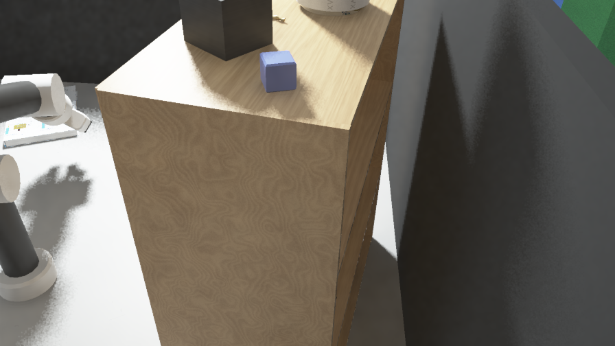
> Between point (24, 214) and the cube at (278, 71), how far is it?
The distance separating the cube at (278, 71) and point (24, 214) is roughly 27.9 inches.
> Next: point (137, 86) or point (611, 247), which is closer to the camera?
Looking at point (137, 86) and point (611, 247), what sits nearer the lens is point (611, 247).
> What's the as-the-crow-flies distance from point (328, 336) to point (305, 152)?
From point (328, 336) to point (305, 152) it is 7.5 inches.
> How far away does the cube at (278, 71) sit from the point where this was shot?
Relative to the camera, the cube at (278, 71) sits at a depth of 13.4 inches.
> In terms of distance from the camera, does point (24, 214) exceed point (305, 152)?
yes
> Report the depth value at point (206, 18).
Looking through the camera, point (206, 18) is about 14.9 inches away.
> Determine whether point (358, 272) or point (328, 336) is closer to the camera.
Between point (358, 272) and point (328, 336), the one that comes first in depth is point (328, 336).
> What's the 3D distance point (206, 18) to point (611, 247)?
Point (206, 18) and point (611, 247) sit about 11.8 inches from each other.
